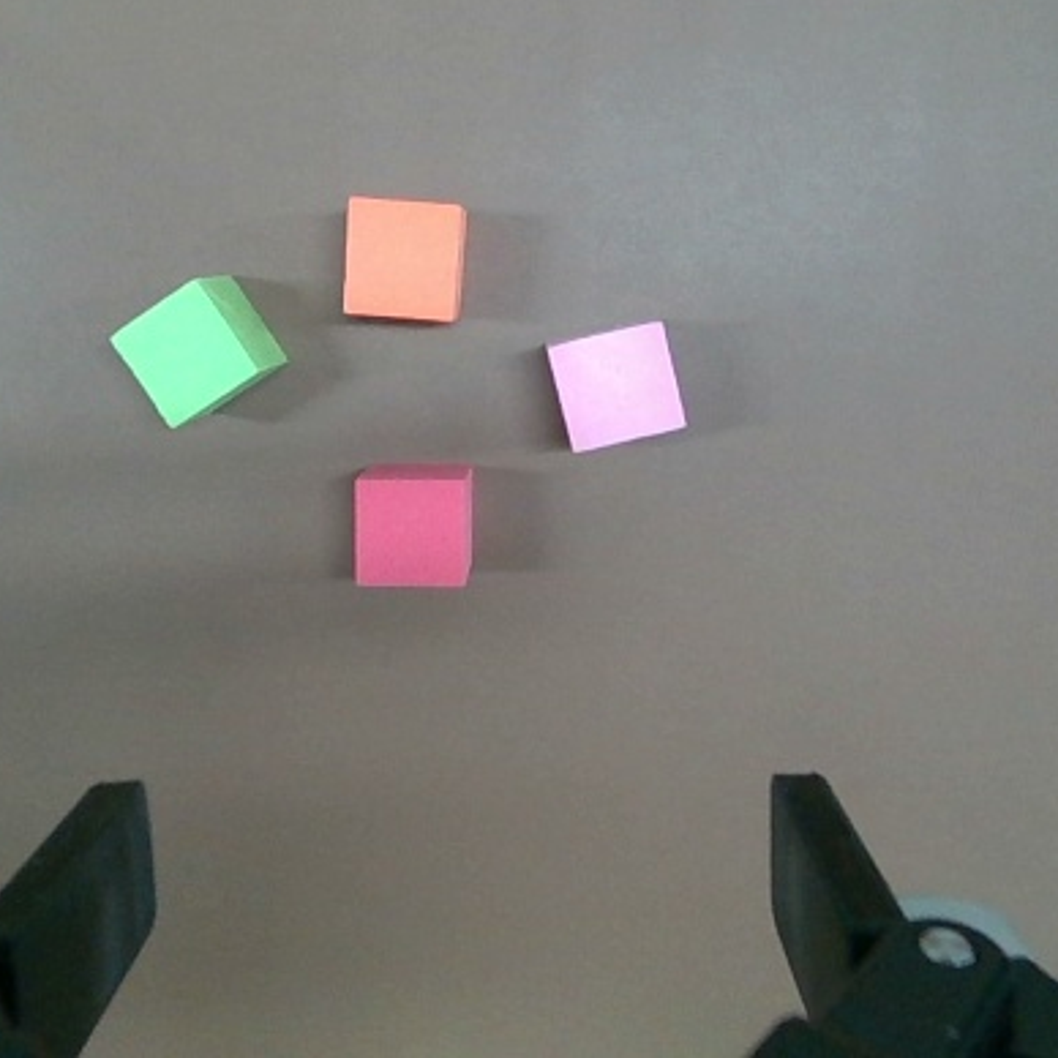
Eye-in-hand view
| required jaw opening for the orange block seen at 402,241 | 61 millimetres |
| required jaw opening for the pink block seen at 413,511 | 63 millimetres |
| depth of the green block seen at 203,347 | 562 millimetres |
